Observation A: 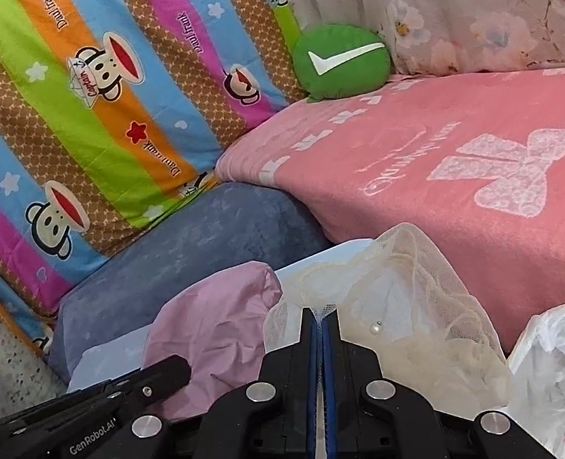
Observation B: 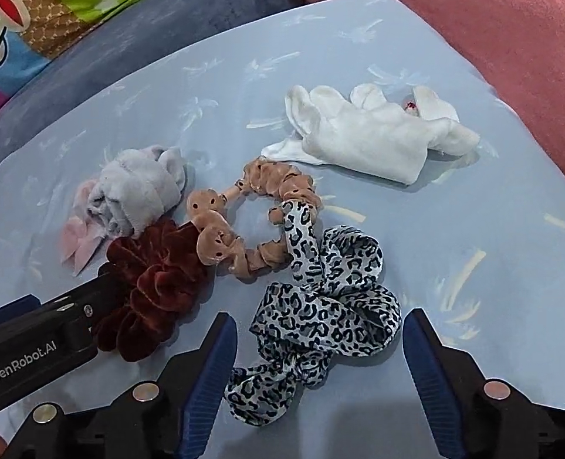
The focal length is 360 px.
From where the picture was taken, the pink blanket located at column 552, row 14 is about 22 centimeters away.
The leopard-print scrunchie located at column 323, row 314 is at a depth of 14 centimeters.
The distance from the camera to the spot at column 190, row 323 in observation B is 18 centimeters.
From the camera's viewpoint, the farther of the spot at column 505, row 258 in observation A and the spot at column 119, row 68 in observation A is the spot at column 119, row 68 in observation A.
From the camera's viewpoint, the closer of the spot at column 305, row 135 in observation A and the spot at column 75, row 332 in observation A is the spot at column 75, row 332 in observation A.
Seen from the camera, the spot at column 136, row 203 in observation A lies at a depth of 106 centimeters.
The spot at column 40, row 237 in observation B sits 28 centimeters from the camera.
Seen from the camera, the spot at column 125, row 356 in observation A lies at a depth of 60 centimeters.
